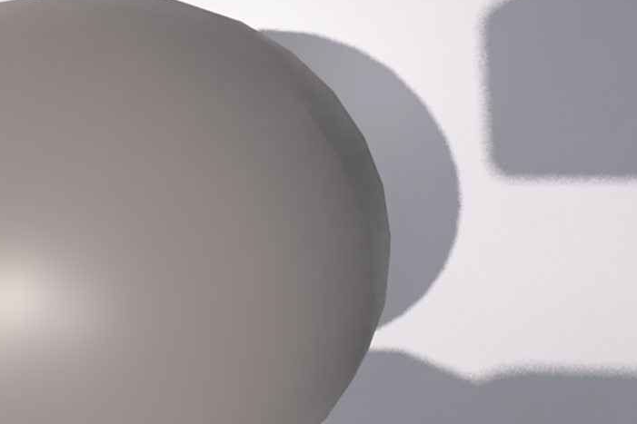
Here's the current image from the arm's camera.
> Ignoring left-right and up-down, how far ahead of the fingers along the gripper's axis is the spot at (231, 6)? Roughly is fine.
For the fingertips to be even with the spot at (231, 6), the arm must advance 12 mm.
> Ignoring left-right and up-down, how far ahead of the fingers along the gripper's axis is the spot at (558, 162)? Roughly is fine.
For the fingertips to be even with the spot at (558, 162), the arm must advance 13 mm.
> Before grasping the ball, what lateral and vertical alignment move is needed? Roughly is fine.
Lining the jaws up with the ball requires a translation of 33 mm to the left and 57 mm up.
